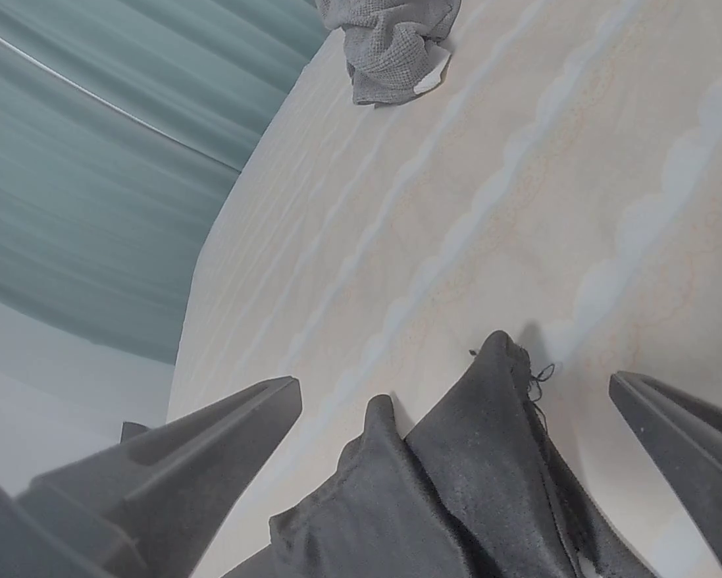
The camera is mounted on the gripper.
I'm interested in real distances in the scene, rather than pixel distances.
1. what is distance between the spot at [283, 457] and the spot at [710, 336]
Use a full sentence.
In the real scene, the spot at [283, 457] and the spot at [710, 336] are separated by 0.278 m, point to point.
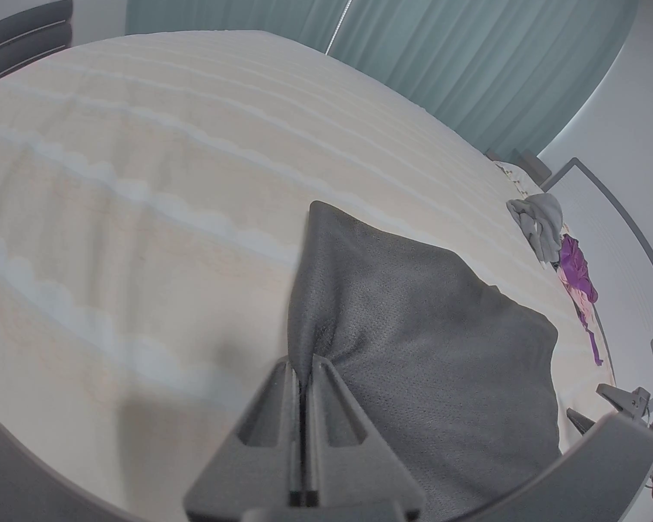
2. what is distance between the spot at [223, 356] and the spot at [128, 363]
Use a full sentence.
In the real scene, the spot at [223, 356] and the spot at [128, 363] are separated by 0.040 m, point to point.
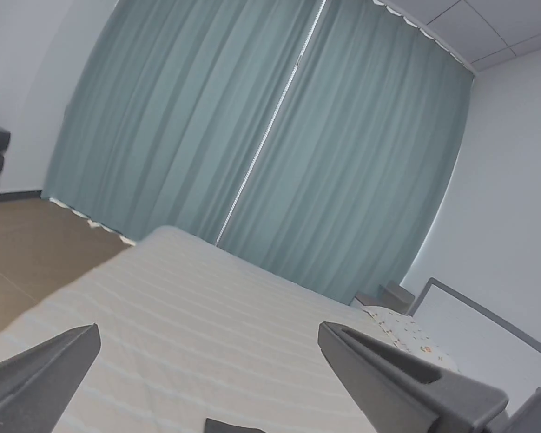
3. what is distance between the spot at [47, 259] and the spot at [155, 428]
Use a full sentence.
In the real scene, the spot at [47, 259] and the spot at [155, 428] are separated by 1.288 m, point to point.
